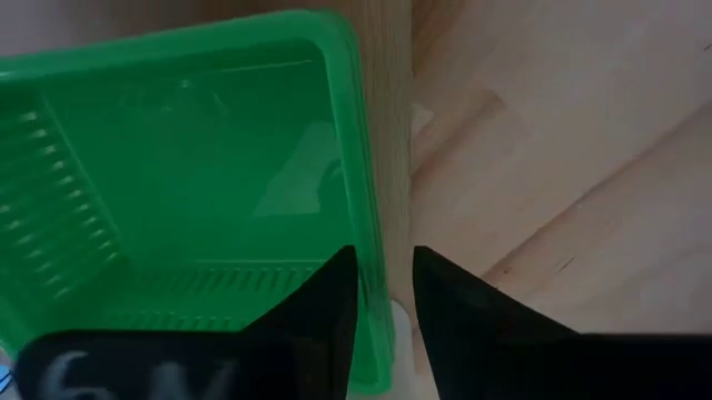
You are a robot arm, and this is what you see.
Operator: If you measured from the camera, how much farther would the green basket at pixel (190, 190) be than the surface at (435, 290)?
A. 7.2 centimetres
B. 5.0 centimetres
C. 10.5 centimetres
Robot: C.
Operator: Is it the case that the surface at (307, 375) is closer to the camera than the surface at (338, 323)?
A. No
B. Yes
Robot: B.
Operator: I want to know how far the surface at (369, 87) is from the camera.
A. 27.1 centimetres
B. 17.8 centimetres
Robot: B.
Operator: So how far away from us is the surface at (398, 122) in this picture?
A. 18.8 centimetres
B. 29.3 centimetres
Robot: A.
Operator: Relative to the camera, is the surface at (317, 282) nearer than the surface at (633, 328)?
A. Yes
B. No
Robot: A.
